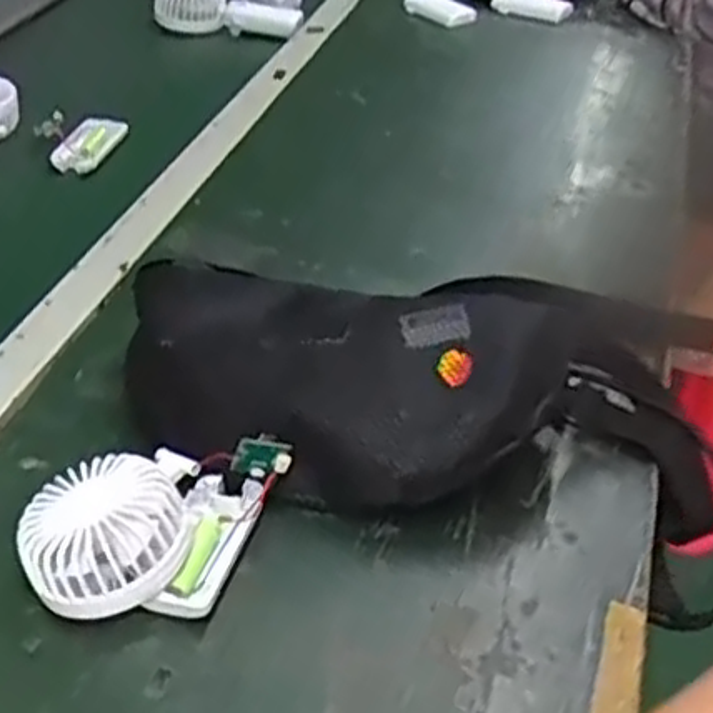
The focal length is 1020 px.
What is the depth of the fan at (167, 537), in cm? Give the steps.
Edge pixels: (25, 507), (285, 473)
Physical size ≈ 14.1 cm
Size in pixels = √((285 − 25)² + (507 − 473)²) = 262 px
Depth = focal length × physical size / size in pixels = 1020 × 14.1 / 262 = 54.9 cm
